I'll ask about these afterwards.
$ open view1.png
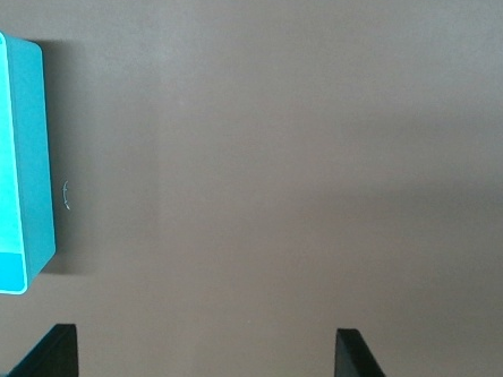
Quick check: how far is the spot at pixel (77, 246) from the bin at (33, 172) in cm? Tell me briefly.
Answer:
Looks like 13.2cm.
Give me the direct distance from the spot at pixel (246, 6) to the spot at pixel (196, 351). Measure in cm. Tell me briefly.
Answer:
Around 50.4cm.
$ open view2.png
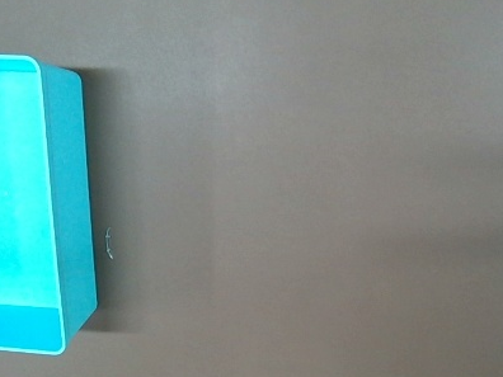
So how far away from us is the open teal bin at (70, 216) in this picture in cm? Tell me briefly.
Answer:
Roughly 59.2cm.
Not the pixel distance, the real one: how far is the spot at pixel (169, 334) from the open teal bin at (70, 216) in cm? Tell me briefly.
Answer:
About 19.8cm.
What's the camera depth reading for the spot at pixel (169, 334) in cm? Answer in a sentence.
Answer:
The camera is 64.9cm from the spot at pixel (169, 334).
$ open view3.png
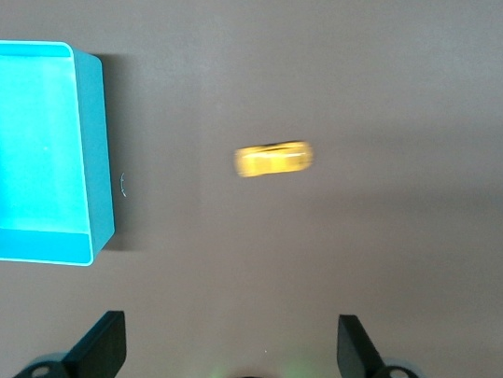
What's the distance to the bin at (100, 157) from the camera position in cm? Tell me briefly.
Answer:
Depth: 59.0cm.
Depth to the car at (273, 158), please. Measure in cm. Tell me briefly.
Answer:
Approximately 60.0cm.
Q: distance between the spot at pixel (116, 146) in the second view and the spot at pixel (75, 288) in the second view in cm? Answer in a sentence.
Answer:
I get 17.9cm.
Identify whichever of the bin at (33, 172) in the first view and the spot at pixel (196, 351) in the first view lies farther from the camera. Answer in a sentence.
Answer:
It would be the spot at pixel (196, 351) in the first view.
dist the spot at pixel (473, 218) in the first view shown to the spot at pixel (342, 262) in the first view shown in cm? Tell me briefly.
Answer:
Estimated: 18.9cm.
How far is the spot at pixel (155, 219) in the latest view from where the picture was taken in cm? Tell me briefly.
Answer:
Depth: 64.0cm.
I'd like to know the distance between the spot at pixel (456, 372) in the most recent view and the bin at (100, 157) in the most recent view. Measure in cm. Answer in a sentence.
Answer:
That's roughly 76.3cm.
